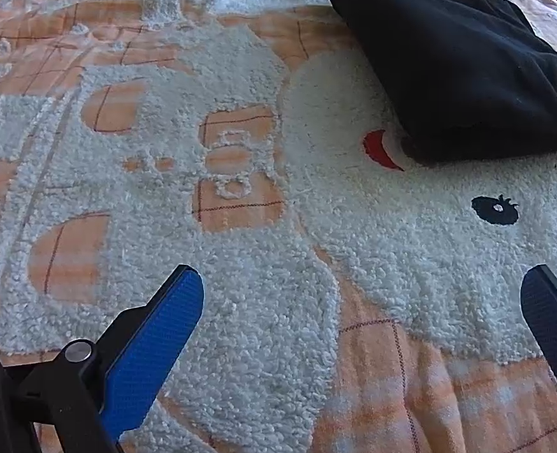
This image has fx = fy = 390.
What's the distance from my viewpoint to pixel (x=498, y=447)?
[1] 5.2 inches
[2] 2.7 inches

[1]

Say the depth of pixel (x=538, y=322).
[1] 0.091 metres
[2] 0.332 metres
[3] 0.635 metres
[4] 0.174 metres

[1]

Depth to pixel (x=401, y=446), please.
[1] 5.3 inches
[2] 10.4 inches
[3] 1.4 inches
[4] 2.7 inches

[1]

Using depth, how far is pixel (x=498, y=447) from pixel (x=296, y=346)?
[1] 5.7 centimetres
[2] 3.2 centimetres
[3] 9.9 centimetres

[3]

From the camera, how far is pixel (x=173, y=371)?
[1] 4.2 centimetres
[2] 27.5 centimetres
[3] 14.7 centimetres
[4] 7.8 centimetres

[3]

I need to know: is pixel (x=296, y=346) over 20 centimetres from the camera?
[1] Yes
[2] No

[2]

